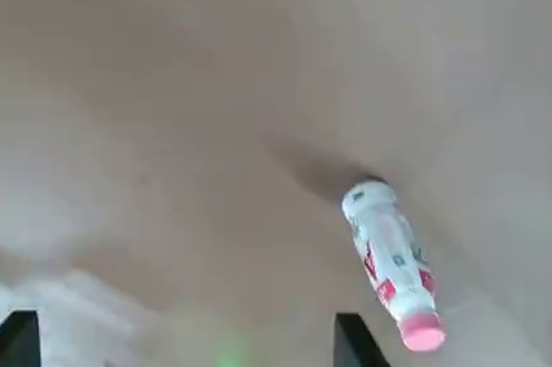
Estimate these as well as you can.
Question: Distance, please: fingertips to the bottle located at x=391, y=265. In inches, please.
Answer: roughly 17.2 in

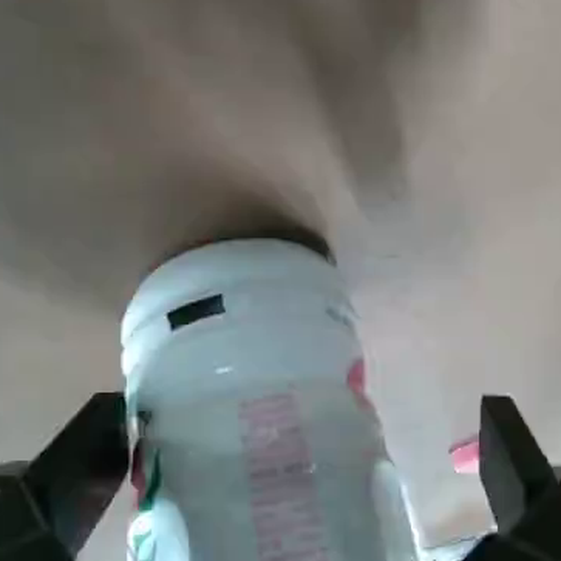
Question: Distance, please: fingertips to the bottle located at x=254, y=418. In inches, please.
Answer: roughly 1.2 in

